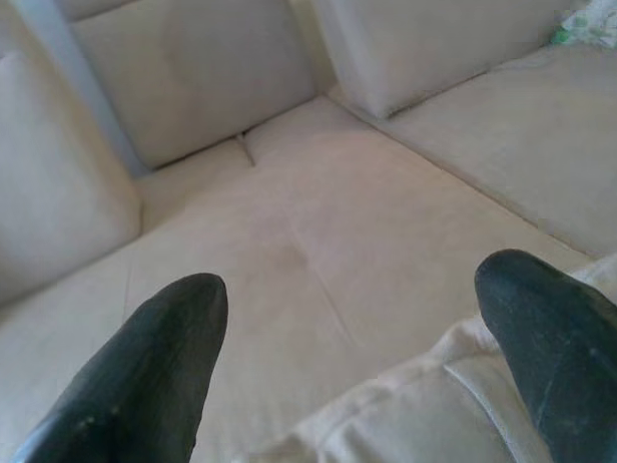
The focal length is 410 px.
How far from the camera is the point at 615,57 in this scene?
0.80 metres

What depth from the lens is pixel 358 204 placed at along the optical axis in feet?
2.29

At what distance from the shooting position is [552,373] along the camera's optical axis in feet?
0.24

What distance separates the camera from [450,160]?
0.74 metres

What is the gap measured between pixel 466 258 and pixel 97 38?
40.26 inches

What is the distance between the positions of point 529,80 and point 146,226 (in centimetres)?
85.6

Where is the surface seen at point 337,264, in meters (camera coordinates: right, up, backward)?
(0.042, -0.048, -0.593)

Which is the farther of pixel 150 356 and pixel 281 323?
pixel 281 323

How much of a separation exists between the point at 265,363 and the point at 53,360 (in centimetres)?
37.3

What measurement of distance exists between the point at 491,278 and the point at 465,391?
172mm

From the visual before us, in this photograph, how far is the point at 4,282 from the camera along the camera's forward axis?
33.00 inches

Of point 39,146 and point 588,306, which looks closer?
point 588,306

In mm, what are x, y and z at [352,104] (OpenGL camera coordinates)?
(113, 325, -1054)

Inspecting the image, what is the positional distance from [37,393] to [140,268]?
0.857 ft

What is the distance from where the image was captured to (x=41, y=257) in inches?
33.17

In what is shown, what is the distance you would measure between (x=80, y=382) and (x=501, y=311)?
0.08 meters

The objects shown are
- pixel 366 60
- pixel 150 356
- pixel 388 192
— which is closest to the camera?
pixel 150 356

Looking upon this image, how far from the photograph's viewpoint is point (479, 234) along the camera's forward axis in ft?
1.82

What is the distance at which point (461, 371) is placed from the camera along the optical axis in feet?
0.80

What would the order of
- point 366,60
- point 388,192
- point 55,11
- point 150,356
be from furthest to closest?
point 55,11, point 366,60, point 388,192, point 150,356

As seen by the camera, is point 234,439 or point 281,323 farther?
point 281,323

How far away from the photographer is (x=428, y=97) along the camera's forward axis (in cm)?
91.1

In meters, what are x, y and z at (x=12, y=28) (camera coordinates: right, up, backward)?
(-0.573, 0.393, -0.810)
